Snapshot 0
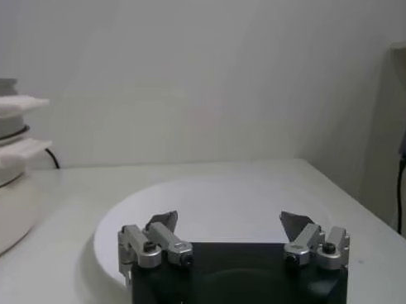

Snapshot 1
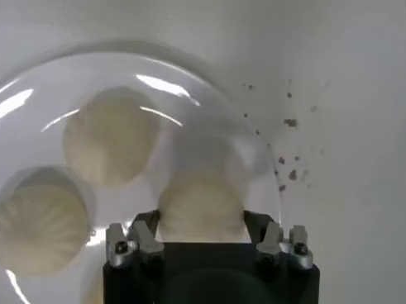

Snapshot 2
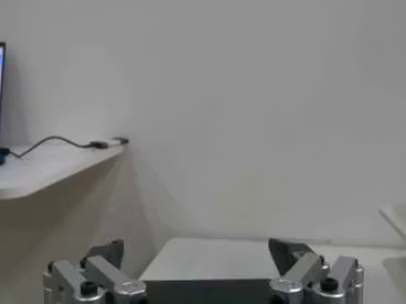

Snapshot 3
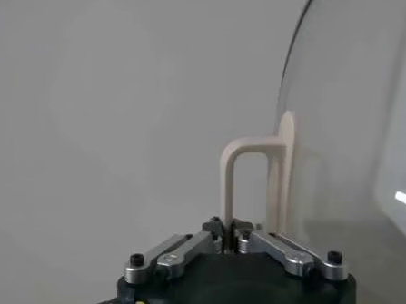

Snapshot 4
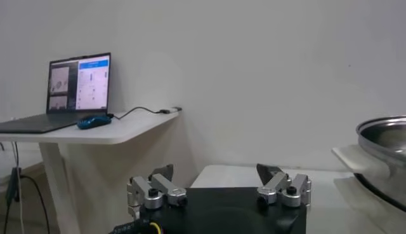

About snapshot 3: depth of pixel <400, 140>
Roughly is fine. Roughly 48 cm from the viewpoint.
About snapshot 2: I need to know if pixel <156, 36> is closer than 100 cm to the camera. Yes.
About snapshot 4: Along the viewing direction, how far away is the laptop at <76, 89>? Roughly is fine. About 87 cm.
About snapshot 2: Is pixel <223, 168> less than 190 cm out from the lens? Yes.
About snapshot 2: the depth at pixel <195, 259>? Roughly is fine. It's about 69 cm away.
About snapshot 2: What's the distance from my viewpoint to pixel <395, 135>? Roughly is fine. Depth: 66 cm.
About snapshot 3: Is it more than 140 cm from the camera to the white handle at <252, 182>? No.
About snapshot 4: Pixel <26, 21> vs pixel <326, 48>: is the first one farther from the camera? Yes.
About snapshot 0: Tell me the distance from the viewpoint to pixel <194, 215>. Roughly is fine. That's 44 cm.
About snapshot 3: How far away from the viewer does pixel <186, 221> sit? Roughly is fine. That's 67 cm.
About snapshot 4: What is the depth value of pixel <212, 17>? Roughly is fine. 69 cm or so.
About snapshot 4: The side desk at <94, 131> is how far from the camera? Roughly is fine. Around 57 cm.
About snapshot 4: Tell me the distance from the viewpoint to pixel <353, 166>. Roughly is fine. It's 29 cm away.
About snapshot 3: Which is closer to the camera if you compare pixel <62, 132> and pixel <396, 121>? Pixel <396, 121> is closer.
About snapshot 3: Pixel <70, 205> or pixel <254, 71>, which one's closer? Pixel <254, 71> sits closer.
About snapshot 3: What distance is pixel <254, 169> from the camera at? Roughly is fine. It's about 60 cm away.
